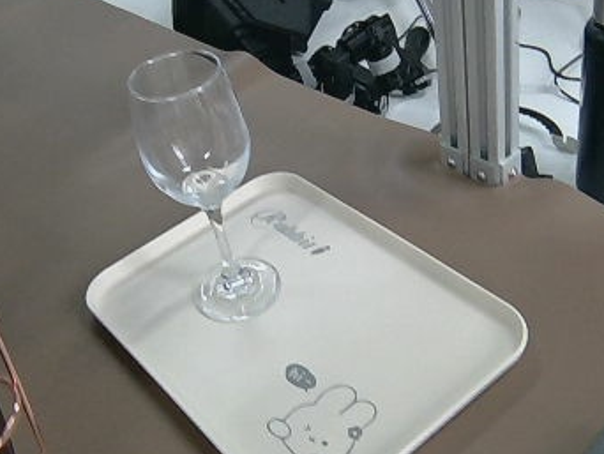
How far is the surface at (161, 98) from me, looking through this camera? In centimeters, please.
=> 53.6 cm.
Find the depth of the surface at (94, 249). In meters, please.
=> 0.768 m.
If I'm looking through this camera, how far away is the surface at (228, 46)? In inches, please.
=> 42.4 in.
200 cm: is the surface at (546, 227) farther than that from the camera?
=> No.
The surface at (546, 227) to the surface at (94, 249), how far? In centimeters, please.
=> 41.0 cm.
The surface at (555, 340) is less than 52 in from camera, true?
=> Yes.
